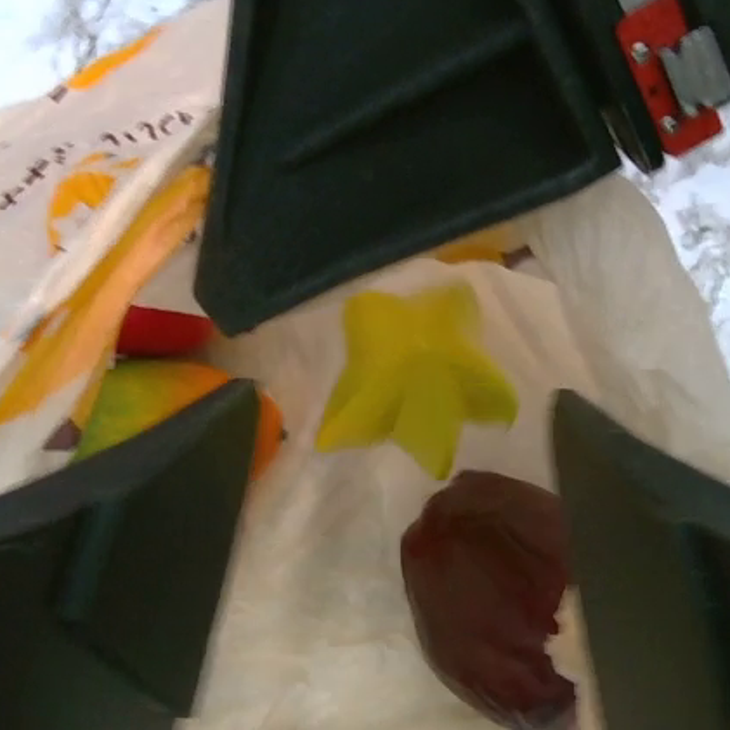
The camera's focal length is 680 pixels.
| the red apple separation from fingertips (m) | 0.15 |
